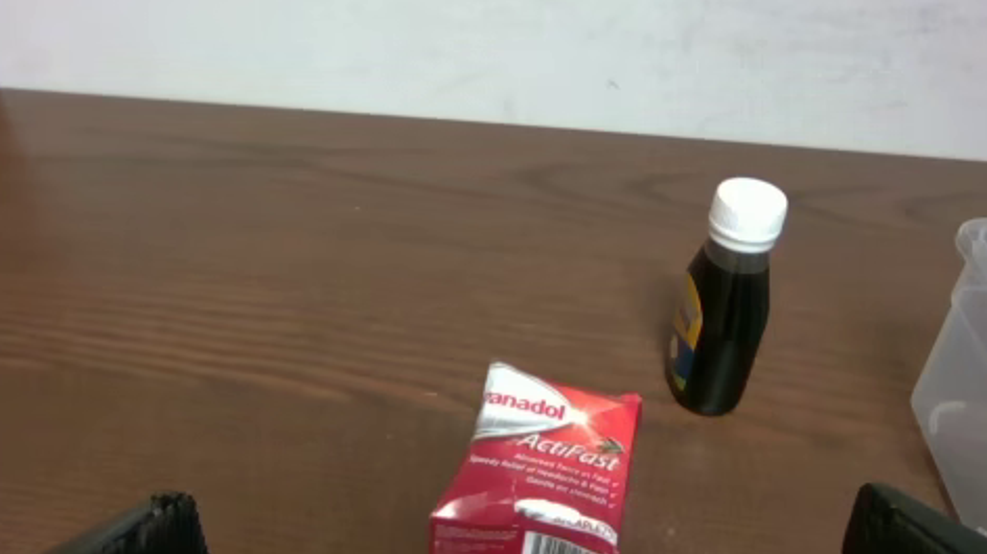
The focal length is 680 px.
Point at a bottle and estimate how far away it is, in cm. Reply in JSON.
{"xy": [720, 320], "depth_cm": 29.3}
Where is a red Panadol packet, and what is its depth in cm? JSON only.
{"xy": [525, 521], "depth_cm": 24.1}
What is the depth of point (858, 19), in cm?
51.0
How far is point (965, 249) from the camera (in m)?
0.290
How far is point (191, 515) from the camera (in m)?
0.095
